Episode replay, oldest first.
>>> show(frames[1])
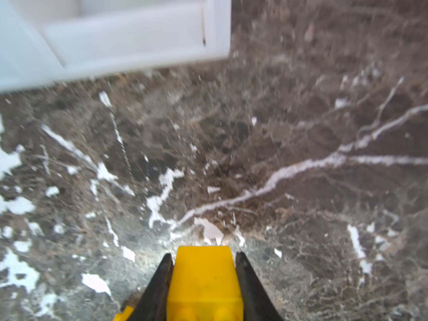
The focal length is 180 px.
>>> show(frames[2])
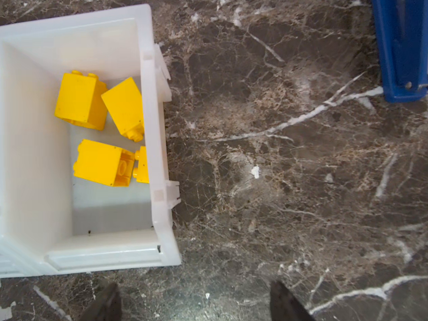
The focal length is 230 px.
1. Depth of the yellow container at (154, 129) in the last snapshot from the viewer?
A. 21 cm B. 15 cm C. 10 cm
B
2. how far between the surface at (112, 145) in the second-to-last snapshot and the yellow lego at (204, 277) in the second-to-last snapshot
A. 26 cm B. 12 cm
B
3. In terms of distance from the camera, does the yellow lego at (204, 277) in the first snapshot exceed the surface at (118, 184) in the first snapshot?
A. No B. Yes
A
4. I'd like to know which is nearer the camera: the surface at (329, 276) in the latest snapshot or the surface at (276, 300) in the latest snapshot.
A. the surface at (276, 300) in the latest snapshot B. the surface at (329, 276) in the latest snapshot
A
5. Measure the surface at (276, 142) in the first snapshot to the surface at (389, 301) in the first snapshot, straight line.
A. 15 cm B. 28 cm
A
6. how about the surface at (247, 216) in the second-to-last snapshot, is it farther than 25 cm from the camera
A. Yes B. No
B
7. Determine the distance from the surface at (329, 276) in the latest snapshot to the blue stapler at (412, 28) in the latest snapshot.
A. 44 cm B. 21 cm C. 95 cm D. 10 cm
B
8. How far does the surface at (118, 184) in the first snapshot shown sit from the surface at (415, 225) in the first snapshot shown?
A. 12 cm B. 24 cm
B
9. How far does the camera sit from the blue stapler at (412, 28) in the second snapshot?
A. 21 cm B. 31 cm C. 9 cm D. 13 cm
A
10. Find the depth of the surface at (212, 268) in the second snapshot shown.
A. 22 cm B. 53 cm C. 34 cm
A
